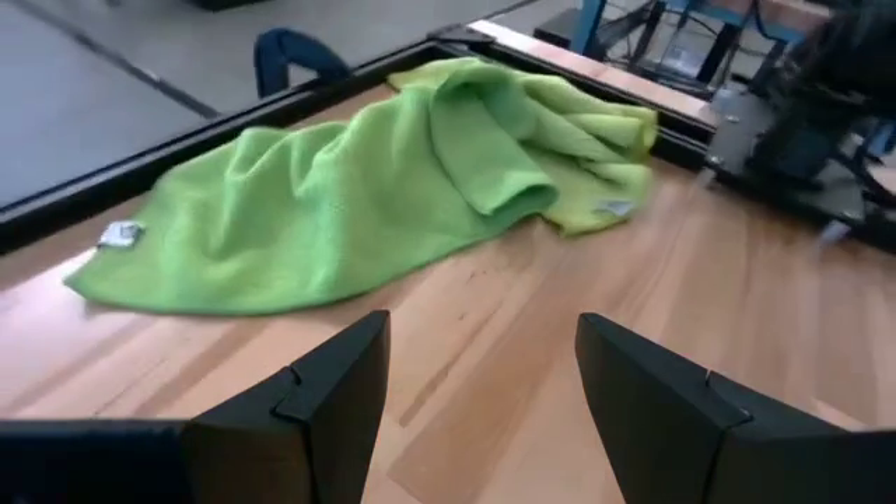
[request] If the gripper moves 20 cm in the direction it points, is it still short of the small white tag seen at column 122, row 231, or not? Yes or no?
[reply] No
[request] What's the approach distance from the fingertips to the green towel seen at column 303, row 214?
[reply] The green towel: 15.8 cm.
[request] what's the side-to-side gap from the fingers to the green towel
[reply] Best guess: 9.7 cm left.
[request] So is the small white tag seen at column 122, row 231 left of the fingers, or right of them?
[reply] Left for the small white tag seen at column 122, row 231.
